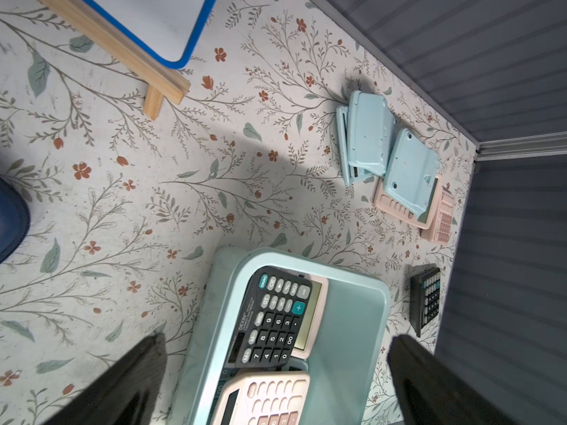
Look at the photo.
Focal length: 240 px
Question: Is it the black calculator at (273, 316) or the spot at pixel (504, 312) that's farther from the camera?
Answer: The spot at pixel (504, 312)

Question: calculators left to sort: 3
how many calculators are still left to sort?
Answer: 3 calculators

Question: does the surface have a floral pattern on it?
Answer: yes, it has flowers and leafy stems all over it.

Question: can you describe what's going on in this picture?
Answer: it's a view down onto a surface with a floral pattern, with a pale teal bin holding calculators near the bottom. more items lie beside a dark grey ridged panel on the right, including some light blue and pinkish ones and a small black one. part of a blue-edged white board with a wooden piece shows at the top left, and two blurry dark gripper fingers poke in at the bottom.

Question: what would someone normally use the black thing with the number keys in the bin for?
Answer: doing sums

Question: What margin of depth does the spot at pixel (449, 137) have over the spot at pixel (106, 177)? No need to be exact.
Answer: 35 cm

